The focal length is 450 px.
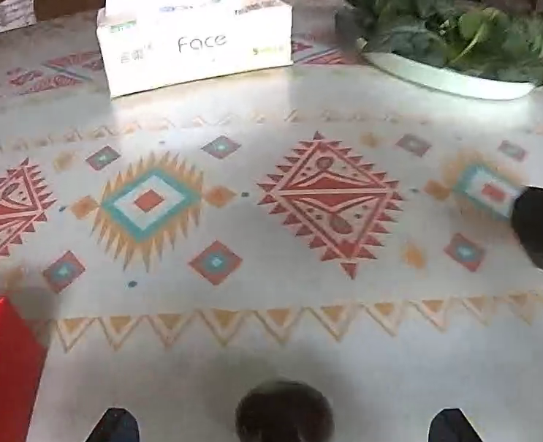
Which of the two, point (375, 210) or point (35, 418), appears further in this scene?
point (375, 210)

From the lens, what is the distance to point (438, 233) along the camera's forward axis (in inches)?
7.98

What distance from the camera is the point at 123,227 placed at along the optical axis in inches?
8.17

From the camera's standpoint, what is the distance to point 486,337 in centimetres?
16.0

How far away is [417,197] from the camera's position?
8.72 inches

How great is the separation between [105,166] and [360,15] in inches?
9.88

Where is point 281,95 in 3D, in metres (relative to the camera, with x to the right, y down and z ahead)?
(0.006, -0.087, 0.303)

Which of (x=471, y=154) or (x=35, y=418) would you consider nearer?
(x=35, y=418)

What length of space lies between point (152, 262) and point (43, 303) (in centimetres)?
5.2

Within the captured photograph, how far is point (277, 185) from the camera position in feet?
0.749

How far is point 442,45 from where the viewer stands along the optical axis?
1.013 feet

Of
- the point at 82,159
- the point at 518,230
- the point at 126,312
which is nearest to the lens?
the point at 518,230

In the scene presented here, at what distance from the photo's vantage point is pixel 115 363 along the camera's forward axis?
15.3 centimetres

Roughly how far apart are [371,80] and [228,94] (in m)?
0.107

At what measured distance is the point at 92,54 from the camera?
0.391 meters

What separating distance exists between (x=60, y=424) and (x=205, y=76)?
0.255 m

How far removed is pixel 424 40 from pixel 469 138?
0.088 metres

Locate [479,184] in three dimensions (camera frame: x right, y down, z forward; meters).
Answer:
(0.115, -0.023, 0.232)

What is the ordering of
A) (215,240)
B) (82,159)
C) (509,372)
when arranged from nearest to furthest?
(509,372) < (215,240) < (82,159)

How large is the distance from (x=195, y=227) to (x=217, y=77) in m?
0.165

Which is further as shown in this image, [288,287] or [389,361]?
[288,287]

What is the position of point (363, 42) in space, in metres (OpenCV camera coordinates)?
(0.071, -0.144, 0.336)

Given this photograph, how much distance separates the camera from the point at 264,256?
0.192 m
